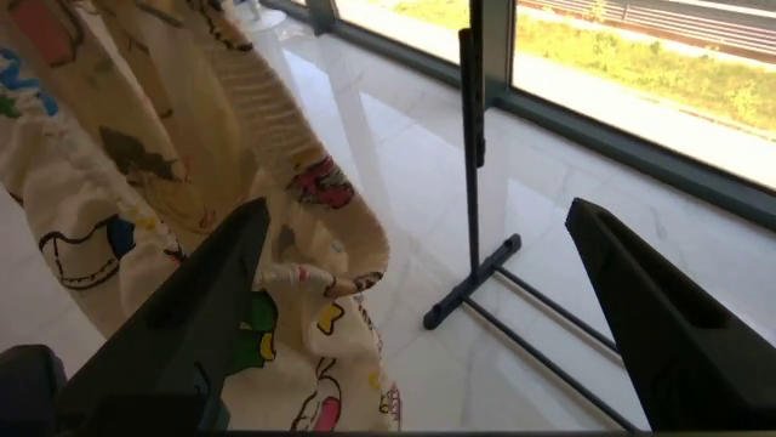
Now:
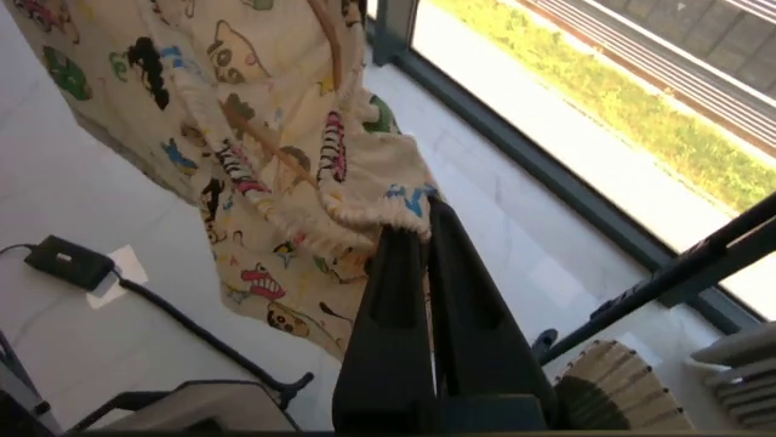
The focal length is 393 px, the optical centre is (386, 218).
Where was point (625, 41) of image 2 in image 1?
[750, 29]
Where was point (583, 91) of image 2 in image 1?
[704, 96]
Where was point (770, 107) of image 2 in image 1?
out of view
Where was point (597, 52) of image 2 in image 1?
[711, 51]
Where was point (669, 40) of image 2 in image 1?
out of view
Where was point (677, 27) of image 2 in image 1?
out of view
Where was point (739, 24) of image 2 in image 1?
out of view
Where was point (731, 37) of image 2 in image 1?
out of view
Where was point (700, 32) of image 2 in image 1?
out of view
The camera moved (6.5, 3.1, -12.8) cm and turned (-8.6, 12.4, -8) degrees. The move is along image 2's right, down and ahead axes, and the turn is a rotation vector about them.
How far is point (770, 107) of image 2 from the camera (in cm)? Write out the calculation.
Match in image 1: out of view, so can't triangulate
Estimated depth ≈ 149.2 cm
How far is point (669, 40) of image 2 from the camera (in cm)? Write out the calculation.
Match in image 1: out of view, so can't triangulate
Estimated depth ≈ 166.3 cm
